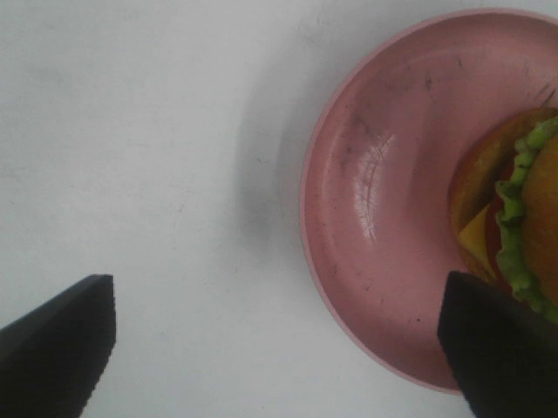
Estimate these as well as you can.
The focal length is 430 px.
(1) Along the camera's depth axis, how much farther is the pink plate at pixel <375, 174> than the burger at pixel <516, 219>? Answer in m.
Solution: 0.055 m
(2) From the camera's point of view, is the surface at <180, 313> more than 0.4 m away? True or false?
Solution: False
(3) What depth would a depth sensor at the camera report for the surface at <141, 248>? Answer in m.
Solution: 0.249 m
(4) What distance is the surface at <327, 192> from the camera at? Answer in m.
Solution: 0.255 m
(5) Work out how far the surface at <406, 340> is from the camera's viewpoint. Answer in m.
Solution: 0.258 m
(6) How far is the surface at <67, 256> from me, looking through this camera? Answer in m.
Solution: 0.244 m
